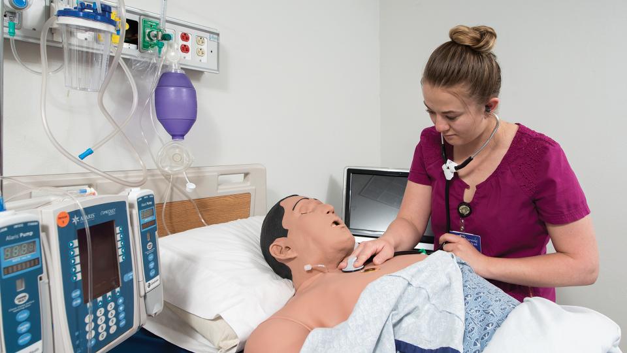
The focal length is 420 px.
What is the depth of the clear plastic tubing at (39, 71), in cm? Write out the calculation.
Opposite edges: (9, 41), (62, 70)
Actual span ≈ 18.1 cm
Span in pixels = √((62 − 9)² + (70 − 41)²) = 60 px
Distance = focal length × actual span ÷ span in pixels = 420 × 18.1 ÷ 60 = 126.7 cm
